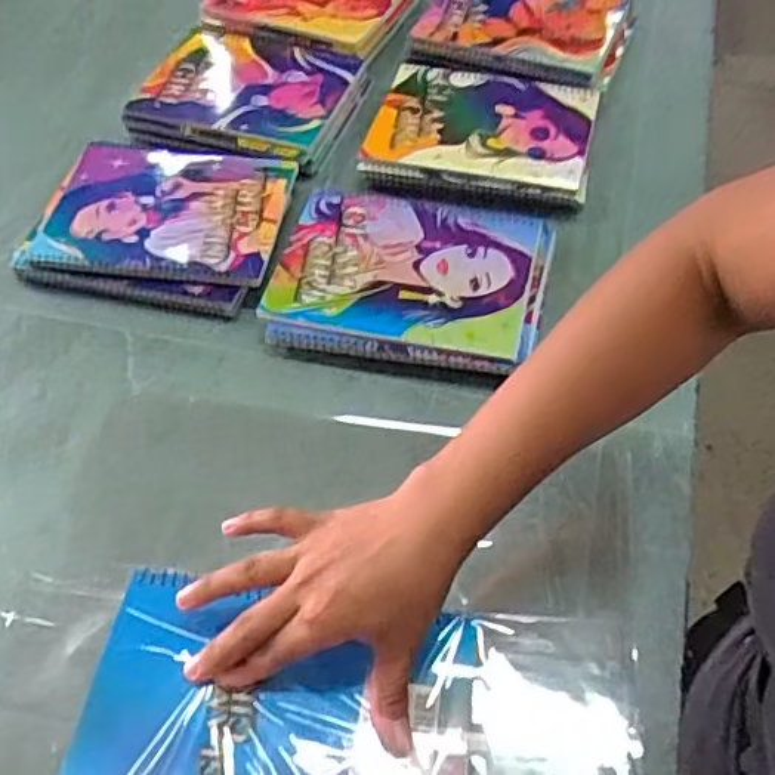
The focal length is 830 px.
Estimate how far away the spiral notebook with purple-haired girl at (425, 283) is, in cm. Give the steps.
Edge pixels: (275, 264), (544, 302)
True size ~ 21.5 cm
Size in the image = sqrt((544 - 275)**2 + (302 - 264)**2) = 272 px
Depth = focal length * true size / size in the image = 830 * 21.5 / 272 = 65.6 cm
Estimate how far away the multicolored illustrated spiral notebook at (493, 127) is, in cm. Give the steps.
Edge pixels: (372, 120), (589, 151)
True size ~ 20.3 cm
Size in the image = sqrt((589 - 372)**2 + (151 - 120)**2) = 219 px
Depth = focal length * true size / size in the image = 830 * 20.3 / 219 = 76.9 cm
